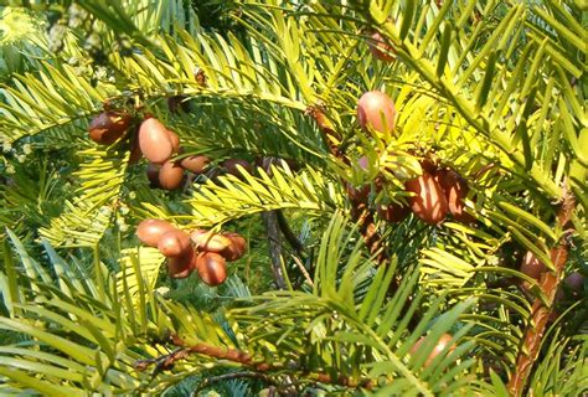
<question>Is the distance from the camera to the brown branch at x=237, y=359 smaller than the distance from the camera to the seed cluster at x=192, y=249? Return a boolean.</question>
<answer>true</answer>
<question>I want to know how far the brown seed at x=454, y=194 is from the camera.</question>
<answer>57.7 cm</answer>
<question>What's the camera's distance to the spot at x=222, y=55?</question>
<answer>64.5 cm</answer>
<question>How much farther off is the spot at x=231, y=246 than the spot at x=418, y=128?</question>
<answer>10.5 cm</answer>
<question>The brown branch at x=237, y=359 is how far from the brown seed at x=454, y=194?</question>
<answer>14.0 cm</answer>
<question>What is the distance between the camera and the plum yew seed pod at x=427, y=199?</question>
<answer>56.5 cm</answer>
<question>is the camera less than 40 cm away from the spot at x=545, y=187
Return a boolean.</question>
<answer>false</answer>
